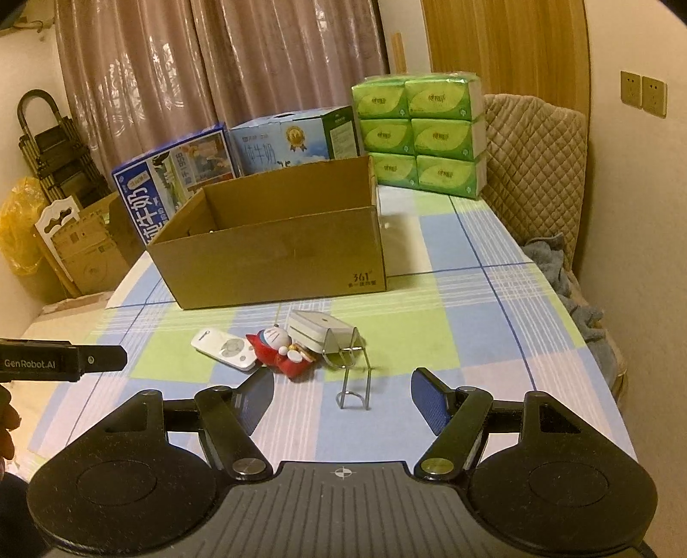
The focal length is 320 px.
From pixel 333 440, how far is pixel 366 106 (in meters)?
0.65

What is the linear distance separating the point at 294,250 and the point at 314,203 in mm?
215

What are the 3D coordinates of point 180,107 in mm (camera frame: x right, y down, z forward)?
(-850, -998, 1329)

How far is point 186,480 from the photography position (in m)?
0.05

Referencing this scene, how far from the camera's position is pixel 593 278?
0.80 m

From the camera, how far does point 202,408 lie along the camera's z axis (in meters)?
0.08

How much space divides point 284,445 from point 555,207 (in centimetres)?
92.0

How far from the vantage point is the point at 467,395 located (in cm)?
8.8

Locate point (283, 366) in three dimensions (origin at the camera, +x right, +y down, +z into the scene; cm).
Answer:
(-6.4, 7.7, 34.4)

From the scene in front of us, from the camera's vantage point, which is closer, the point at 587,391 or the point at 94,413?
the point at 587,391

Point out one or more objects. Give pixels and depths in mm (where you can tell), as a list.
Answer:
- open cardboard box [275,266]: 429 mm
- grey cloth [558,266]: 755 mm
- bent wire rack [350,365]
- quilted chair [533,172]: 717 mm
- white remote [226,349]: 397 mm
- small white box [318,331]: 340 mm

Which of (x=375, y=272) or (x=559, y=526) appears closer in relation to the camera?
(x=559, y=526)

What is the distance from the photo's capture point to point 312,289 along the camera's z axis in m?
0.45

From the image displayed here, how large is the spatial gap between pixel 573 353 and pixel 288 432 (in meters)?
0.33

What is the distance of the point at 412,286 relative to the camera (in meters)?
0.45

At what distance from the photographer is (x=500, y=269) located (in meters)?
0.45

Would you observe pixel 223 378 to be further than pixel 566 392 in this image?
Yes

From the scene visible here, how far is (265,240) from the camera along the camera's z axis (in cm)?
40.1
